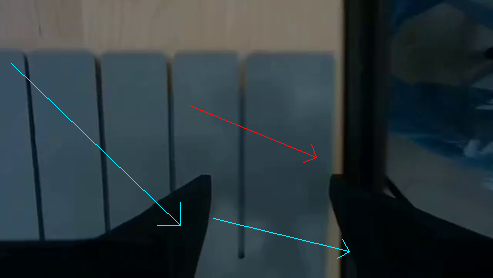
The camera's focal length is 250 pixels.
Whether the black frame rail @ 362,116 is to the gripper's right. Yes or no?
Yes.
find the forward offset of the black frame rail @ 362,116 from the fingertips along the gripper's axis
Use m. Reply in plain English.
Moving straight along its axis, the tool tip reaches the level of the black frame rail @ 362,116 after 0.019 m.
